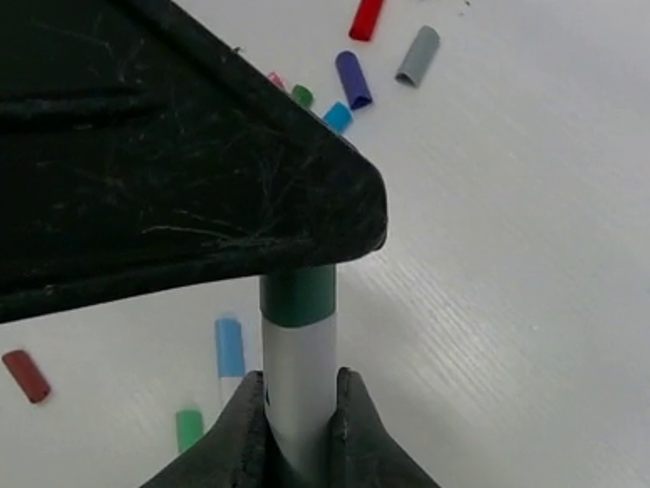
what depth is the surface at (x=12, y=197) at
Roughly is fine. 0.08 meters
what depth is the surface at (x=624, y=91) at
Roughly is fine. 0.33 meters
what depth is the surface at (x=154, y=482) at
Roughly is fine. 0.09 meters
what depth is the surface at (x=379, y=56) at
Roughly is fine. 0.36 meters
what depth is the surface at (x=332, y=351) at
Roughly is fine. 0.11 meters
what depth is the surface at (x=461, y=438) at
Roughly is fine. 0.29 meters
